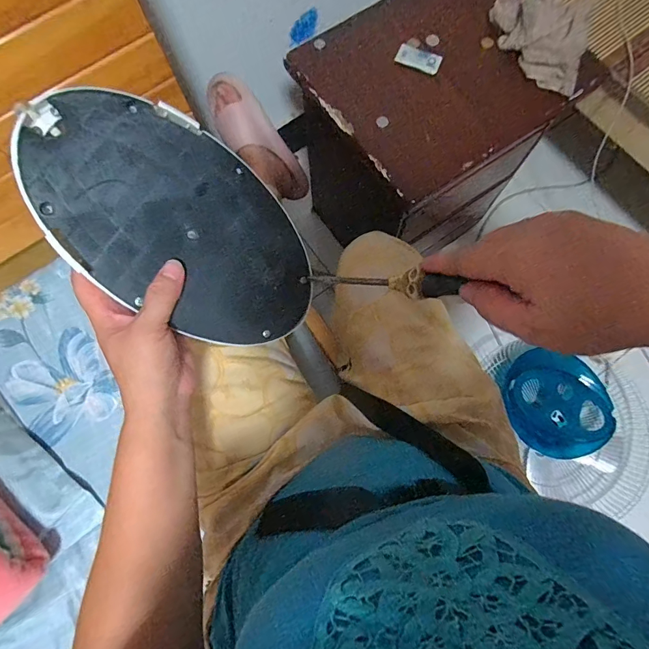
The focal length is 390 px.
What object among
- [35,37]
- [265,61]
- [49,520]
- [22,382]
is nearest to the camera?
[35,37]

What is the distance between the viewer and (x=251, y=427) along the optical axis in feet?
1.297

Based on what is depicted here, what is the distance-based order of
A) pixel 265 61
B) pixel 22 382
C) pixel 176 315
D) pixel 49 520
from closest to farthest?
pixel 176 315, pixel 49 520, pixel 22 382, pixel 265 61

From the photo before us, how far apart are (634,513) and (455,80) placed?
952 millimetres

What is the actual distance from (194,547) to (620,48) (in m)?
0.985

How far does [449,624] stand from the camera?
0.601 ft

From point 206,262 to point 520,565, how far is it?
0.938 feet

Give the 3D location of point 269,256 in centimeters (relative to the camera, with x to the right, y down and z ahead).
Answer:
(-4.7, -5.9, 33.3)

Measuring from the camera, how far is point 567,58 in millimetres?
545

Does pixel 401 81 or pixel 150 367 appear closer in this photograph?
pixel 150 367

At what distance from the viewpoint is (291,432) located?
413 mm

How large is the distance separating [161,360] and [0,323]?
0.537 metres

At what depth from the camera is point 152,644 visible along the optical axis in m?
0.249

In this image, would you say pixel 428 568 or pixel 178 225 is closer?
pixel 428 568

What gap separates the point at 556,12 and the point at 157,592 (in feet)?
2.651

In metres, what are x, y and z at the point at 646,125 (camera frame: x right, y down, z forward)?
(0.582, -0.360, 0.699)

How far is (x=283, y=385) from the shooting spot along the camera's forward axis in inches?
17.18

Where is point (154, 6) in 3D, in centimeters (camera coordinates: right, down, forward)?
(-28.4, -53.3, 64.8)

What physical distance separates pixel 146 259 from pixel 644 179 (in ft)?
3.116

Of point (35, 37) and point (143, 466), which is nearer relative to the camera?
point (143, 466)

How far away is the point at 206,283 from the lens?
1.020 feet

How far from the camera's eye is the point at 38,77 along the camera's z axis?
44.5cm

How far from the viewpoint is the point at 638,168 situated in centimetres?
76.8
